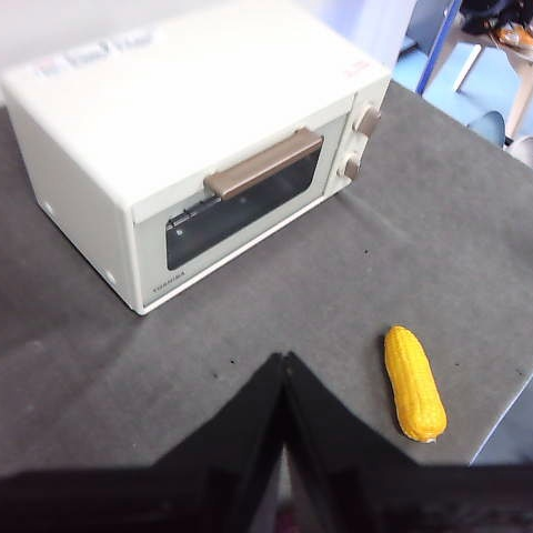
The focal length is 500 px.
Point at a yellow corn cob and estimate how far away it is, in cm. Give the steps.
Pixel: (419, 404)
Endpoints: (392, 327), (430, 441)
Span in pixels = √((430 − 392)² + (441 − 327)²) = 120 px
Actual span ≈ 12.9 cm
Distance from the camera = focal length × actual span / span in pixels = 500 × 12.9 / 120 = 53.8 cm
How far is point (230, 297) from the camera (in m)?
0.602
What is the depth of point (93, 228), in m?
0.487
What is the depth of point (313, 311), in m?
0.609
